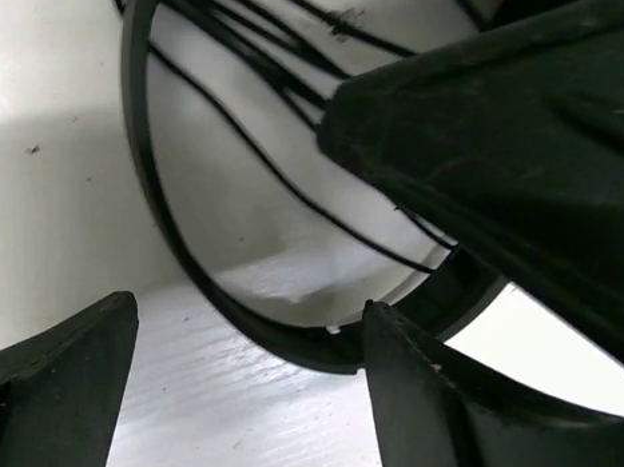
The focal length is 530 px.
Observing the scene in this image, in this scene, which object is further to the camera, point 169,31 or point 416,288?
point 416,288

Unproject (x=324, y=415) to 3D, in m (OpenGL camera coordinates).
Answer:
(0.004, -0.067, -0.191)

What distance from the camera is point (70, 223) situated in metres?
0.14

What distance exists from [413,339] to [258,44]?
3.63 inches

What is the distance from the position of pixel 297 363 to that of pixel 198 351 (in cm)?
3.2

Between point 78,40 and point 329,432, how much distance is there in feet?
0.51

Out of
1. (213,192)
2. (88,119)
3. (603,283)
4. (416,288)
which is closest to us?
(603,283)

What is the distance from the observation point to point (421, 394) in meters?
0.09

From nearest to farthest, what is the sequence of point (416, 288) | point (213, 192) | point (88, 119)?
point (88, 119), point (213, 192), point (416, 288)

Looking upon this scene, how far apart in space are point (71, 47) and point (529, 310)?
0.20 meters

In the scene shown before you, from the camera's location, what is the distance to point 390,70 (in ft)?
0.26

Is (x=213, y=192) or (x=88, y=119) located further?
(x=213, y=192)

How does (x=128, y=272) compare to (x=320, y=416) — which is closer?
(x=128, y=272)

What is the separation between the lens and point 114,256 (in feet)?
0.47

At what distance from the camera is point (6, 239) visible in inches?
5.09

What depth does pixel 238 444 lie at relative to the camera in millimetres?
177

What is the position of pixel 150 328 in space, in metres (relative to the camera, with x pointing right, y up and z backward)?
(-0.048, -0.029, -0.153)

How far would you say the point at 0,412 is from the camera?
7.3 cm

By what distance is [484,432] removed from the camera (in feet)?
0.22

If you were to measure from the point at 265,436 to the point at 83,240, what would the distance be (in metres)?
0.09

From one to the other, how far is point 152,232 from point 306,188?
50 mm

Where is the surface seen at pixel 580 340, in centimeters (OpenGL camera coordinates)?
(12.3, -5.0, -24.9)

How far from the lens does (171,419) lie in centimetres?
16.3
